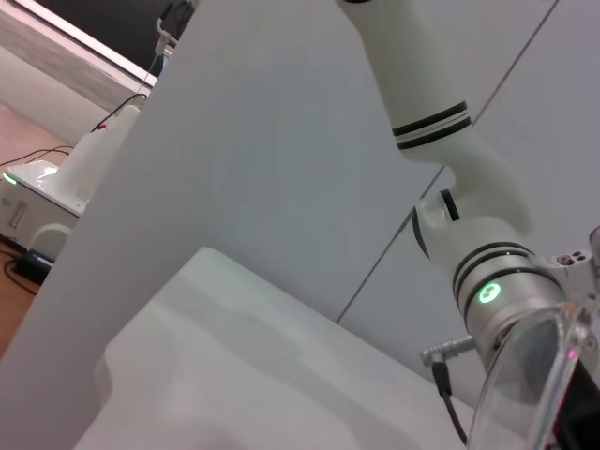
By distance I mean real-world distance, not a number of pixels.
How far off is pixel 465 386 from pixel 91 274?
1.891ft

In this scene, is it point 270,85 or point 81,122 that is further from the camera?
point 81,122

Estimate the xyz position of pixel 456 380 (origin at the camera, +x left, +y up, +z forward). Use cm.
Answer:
(-22.1, -22.7, 84.2)

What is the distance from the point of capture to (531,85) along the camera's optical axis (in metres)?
0.761

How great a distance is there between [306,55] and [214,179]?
0.213 meters

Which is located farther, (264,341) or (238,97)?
(238,97)

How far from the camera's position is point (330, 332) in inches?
30.64

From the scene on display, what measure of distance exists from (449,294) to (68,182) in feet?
6.596

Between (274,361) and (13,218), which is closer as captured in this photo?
(274,361)

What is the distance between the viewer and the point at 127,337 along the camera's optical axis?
1.486ft

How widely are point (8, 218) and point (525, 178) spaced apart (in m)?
2.063

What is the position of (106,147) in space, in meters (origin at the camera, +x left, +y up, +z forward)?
(0.836, 0.329, 2.389)

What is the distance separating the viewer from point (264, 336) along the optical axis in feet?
2.072

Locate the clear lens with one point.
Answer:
(526,383)

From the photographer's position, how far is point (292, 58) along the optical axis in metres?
0.771

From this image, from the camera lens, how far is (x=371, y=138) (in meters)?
0.783

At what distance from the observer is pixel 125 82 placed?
427.8 centimetres

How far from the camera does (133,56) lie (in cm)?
426.3
